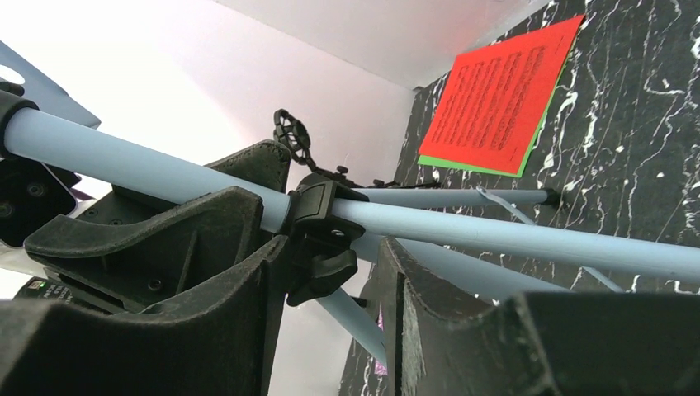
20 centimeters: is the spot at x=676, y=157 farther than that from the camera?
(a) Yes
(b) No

(a) Yes

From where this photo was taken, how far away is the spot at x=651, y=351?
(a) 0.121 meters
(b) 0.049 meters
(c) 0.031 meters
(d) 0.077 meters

(c) 0.031 meters

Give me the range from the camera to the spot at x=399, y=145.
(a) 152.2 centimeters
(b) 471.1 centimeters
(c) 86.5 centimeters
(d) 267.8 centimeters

(c) 86.5 centimeters

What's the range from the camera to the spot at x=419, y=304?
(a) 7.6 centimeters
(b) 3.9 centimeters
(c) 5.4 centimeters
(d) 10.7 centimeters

(a) 7.6 centimeters

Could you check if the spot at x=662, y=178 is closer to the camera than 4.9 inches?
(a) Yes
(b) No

(b) No

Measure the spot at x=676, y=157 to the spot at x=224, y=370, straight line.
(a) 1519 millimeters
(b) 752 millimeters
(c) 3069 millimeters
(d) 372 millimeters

(d) 372 millimeters

